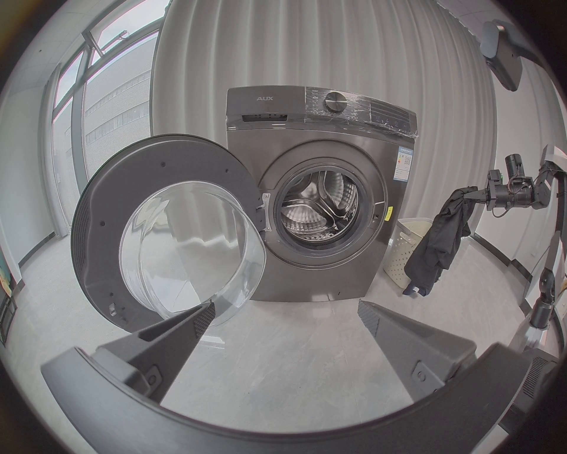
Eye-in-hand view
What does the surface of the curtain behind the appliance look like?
It hangs in vertical folds, giving it a rippled look.
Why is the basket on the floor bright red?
The basket isn't red; it's a whitish cream colour.
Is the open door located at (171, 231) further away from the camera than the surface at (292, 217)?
nope
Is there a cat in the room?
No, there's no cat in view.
